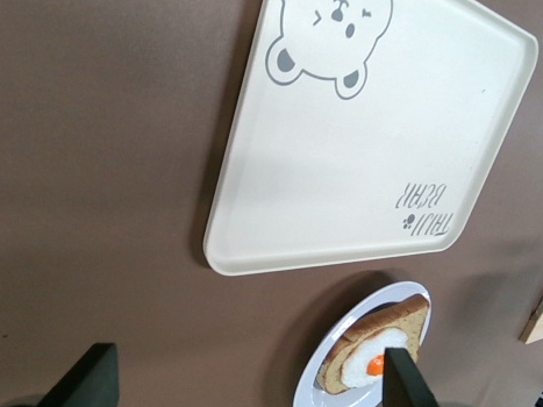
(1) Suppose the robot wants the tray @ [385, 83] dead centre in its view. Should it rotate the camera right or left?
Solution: right
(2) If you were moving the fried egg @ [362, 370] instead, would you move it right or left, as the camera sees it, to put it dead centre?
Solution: left
